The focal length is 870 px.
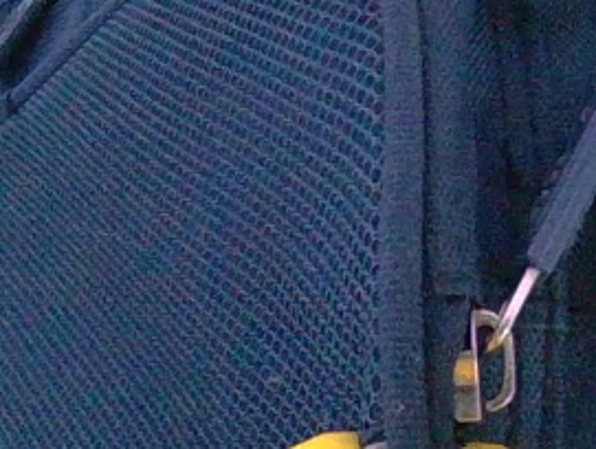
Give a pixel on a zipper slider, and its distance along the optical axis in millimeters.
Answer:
(491,357), 109 millimeters

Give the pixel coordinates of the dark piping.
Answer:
(403, 298)

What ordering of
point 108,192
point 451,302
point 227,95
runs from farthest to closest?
point 108,192, point 227,95, point 451,302

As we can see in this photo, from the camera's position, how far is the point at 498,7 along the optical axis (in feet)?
0.403

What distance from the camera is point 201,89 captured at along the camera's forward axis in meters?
0.143

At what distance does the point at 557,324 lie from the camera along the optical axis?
0.113 meters

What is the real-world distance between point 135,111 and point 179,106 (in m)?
0.013

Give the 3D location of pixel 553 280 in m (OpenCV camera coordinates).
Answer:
(0.035, 0.008, 0.115)

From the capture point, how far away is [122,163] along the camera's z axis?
0.159 meters

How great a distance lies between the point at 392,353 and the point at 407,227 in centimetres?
1.6

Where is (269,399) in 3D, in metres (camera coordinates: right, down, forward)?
(-0.004, 0.024, 0.123)

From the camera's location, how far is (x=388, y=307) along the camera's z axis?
0.339ft

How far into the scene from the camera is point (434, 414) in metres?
0.100

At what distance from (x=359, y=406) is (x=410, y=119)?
0.036m

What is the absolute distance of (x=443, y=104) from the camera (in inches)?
4.45

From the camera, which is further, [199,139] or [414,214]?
[199,139]

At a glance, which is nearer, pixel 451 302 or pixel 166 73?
pixel 451 302

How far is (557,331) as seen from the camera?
4.45 inches

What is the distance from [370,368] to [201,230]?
47mm
